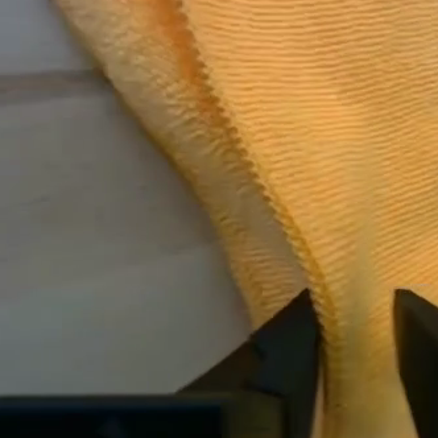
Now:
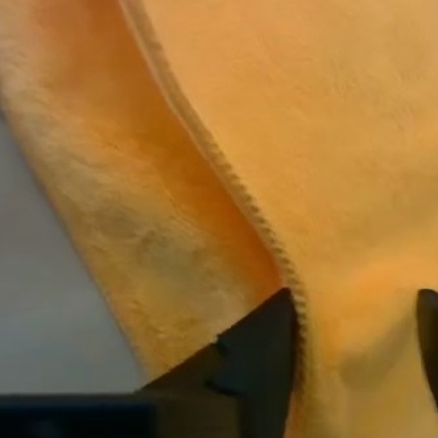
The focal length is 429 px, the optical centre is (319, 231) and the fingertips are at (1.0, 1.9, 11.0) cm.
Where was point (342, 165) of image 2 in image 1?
[390, 152]
